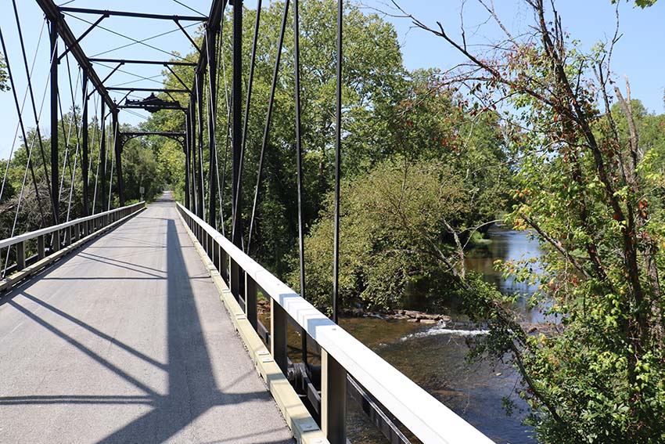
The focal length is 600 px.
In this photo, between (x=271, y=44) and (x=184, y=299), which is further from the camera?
(x=271, y=44)

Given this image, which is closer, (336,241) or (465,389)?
(336,241)

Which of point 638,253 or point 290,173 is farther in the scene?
point 290,173

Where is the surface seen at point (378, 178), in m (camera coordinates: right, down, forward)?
(1.73, -1.65, 22.52)

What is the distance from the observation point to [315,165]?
104 feet

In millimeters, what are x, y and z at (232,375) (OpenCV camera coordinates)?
(-730, 1122, 4363)

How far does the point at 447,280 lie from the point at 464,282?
377 centimetres

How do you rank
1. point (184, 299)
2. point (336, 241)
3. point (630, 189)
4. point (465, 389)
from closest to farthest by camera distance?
point (336, 241) → point (184, 299) → point (630, 189) → point (465, 389)

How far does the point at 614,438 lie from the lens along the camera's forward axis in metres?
9.09

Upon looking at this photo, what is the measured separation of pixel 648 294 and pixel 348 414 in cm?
690

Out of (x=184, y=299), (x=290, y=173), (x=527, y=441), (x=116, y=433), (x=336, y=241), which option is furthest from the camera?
(x=290, y=173)

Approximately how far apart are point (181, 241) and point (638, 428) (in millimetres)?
12804

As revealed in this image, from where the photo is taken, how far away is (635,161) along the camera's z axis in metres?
9.52

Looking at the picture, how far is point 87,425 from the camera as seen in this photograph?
3379 mm

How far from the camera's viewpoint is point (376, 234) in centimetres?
2073

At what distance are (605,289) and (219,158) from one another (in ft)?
85.0

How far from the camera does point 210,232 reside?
9234 millimetres

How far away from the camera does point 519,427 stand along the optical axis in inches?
502

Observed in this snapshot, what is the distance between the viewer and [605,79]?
918 cm

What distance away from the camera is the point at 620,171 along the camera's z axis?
989 centimetres

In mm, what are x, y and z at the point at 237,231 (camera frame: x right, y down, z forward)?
(-1488, 147, 9336)

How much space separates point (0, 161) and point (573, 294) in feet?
153

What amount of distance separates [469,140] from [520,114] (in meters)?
1.63
